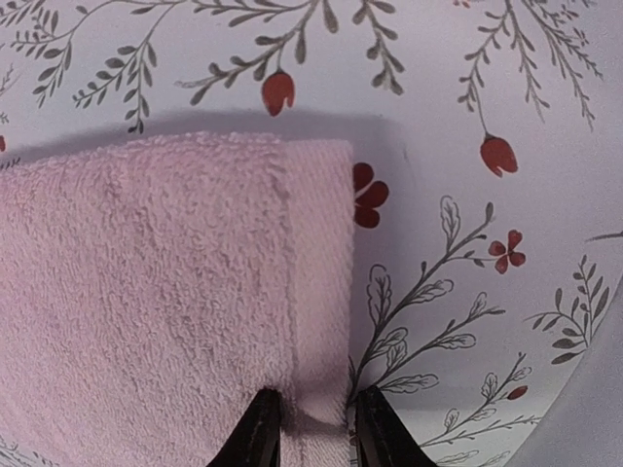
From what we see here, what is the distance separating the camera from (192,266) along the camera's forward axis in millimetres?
77

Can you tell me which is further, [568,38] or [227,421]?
[227,421]

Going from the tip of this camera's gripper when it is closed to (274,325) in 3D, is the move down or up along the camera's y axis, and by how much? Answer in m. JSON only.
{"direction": "up", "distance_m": 0.028}

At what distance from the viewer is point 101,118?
0.248ft

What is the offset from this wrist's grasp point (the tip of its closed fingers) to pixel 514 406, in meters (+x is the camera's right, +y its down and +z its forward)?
(0.072, 0.011, 0.000)

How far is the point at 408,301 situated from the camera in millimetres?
84

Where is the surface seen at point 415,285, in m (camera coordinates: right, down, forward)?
(0.027, 0.014, 0.083)

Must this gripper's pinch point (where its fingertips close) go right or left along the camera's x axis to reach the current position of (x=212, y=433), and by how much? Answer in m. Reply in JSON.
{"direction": "left", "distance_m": 0.034}

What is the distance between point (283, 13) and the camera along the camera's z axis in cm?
6.8

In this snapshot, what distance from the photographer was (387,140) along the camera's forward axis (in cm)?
7.5

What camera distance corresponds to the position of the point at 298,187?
74mm

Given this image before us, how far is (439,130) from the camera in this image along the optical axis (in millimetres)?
73

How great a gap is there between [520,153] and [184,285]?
0.305ft

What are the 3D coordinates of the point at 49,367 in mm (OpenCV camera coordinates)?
(-100, 51, 90)

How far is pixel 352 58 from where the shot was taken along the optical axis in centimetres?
7.0

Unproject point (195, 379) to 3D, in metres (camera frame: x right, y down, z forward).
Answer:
(-0.035, 0.044, 0.087)

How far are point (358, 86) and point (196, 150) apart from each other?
4.1 cm

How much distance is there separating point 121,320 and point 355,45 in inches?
3.78

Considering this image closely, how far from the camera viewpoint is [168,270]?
78 mm

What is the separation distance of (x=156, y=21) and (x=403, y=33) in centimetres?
6.3

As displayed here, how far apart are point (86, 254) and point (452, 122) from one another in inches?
4.01

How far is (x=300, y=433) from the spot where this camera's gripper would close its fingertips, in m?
0.027

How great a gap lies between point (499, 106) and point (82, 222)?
11.3 cm
